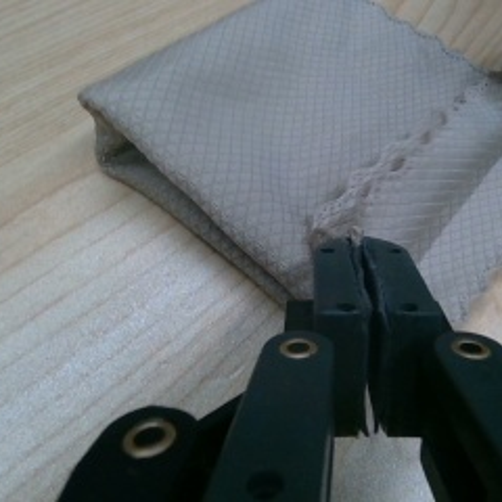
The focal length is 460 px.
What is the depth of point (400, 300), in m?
0.079
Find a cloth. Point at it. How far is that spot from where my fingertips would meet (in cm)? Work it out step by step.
Where the fingertips would meet: pixel (350, 281), depth ≈ 11.4 cm
Cloth: pixel (304, 128), depth ≈ 14.5 cm
Forward = object depth - fingertip depth = 14.5 - 11.4 = 3.1 cm
Right of the fingertips ≈ -1.2 cm
Down from the fingertips ≈ -4.7 cm
Straight-line distance = sqrt(forward^2 + right^2 + down^2) = sqrt(3.1^2 + (-1.2)^2 + (-4.7)^2) = 5.8 cm
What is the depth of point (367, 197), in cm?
12.0
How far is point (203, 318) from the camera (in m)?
0.115
